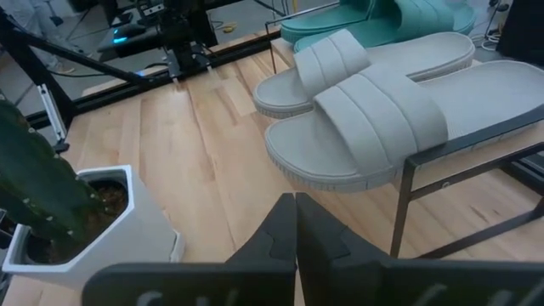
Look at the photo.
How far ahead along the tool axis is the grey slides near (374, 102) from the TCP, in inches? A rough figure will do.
About 5 inches
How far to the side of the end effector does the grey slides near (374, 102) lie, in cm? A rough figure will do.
7 centimeters right
